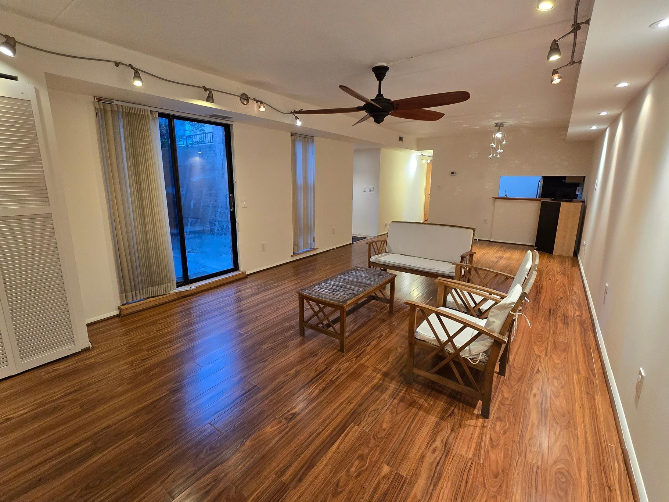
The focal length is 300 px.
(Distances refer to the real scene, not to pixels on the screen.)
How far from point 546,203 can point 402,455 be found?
664 centimetres

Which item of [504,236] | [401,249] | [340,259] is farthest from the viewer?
[504,236]

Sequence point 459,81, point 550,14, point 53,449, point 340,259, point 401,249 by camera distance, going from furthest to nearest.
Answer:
1. point 340,259
2. point 401,249
3. point 459,81
4. point 550,14
5. point 53,449

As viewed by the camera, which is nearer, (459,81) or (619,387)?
(619,387)

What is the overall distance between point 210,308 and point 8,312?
5.45 ft

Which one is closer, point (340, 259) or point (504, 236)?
point (340, 259)

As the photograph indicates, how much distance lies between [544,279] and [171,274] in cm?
535

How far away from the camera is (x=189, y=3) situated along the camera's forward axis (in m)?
2.12

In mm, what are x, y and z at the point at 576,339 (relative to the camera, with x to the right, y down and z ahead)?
(2322, 853, 2881)

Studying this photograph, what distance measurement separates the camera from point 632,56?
1.99 meters

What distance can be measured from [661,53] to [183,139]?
4542mm

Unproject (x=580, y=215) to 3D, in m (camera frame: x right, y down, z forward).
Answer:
(4.85, -0.69, 5.93)

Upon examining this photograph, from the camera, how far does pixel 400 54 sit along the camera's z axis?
2850mm

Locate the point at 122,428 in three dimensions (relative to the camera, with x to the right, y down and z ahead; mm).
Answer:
(-1300, 1092, 1884)

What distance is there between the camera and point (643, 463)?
1454 millimetres

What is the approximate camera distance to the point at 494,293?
2.52 meters

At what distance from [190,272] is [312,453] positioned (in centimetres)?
334

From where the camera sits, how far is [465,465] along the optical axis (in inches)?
63.8

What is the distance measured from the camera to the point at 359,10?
7.00 ft

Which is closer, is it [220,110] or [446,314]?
[446,314]

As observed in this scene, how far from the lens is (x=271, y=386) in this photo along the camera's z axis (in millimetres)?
2252

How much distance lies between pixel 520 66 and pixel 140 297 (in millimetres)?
4878

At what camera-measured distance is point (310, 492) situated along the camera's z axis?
1487mm
